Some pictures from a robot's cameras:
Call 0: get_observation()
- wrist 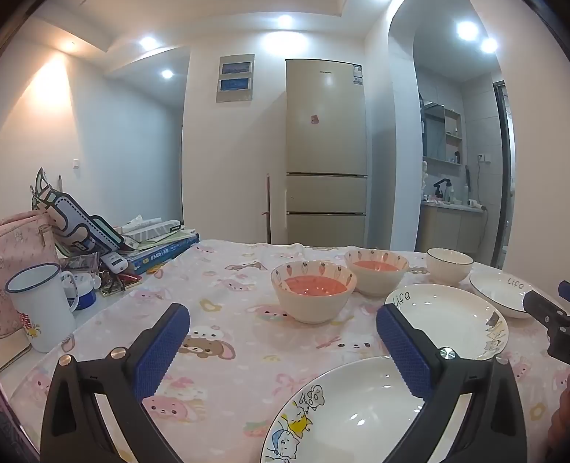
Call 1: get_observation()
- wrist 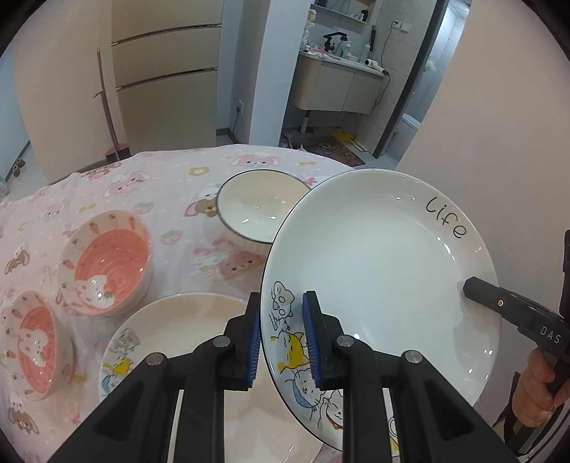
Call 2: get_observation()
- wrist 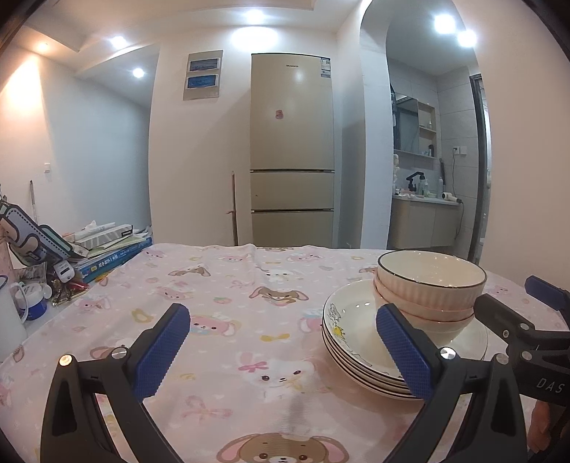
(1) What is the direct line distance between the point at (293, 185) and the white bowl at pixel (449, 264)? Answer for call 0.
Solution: 1.11 m
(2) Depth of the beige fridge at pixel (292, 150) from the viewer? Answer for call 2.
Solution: 1.30 m
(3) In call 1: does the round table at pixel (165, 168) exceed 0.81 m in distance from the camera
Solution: no
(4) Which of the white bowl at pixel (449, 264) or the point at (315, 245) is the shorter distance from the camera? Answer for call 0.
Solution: the white bowl at pixel (449, 264)
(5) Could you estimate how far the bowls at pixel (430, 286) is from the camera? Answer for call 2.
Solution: 0.14 m
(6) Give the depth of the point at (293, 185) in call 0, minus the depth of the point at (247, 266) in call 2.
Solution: 0.89 m
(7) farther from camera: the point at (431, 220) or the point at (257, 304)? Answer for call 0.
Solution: the point at (431, 220)
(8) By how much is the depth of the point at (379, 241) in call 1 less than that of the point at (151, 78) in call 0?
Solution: 1.97 m
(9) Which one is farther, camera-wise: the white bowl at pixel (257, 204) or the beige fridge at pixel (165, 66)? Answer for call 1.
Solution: the beige fridge
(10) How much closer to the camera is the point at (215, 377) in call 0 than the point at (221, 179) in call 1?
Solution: 0.16 m
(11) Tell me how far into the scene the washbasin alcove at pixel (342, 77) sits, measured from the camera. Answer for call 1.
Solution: 1.26 m
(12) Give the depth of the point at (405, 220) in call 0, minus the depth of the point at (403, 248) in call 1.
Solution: 1.33 m
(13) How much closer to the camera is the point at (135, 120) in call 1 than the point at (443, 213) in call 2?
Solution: 0.75 m
